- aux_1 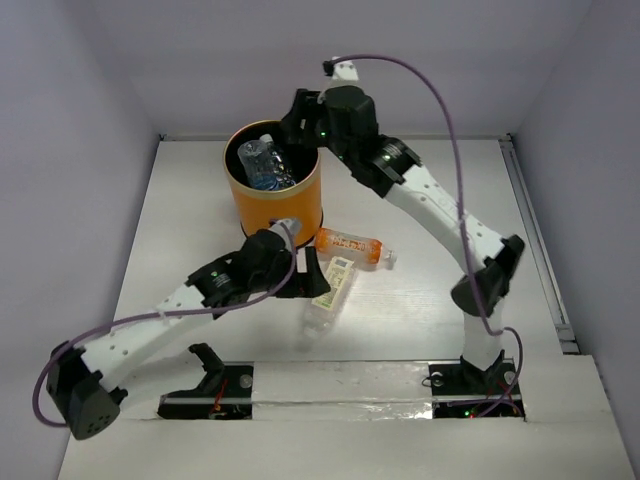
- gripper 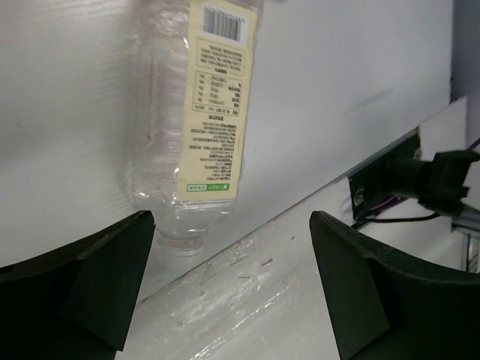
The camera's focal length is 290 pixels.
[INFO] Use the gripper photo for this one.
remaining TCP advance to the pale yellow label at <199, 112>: 3.3 inches
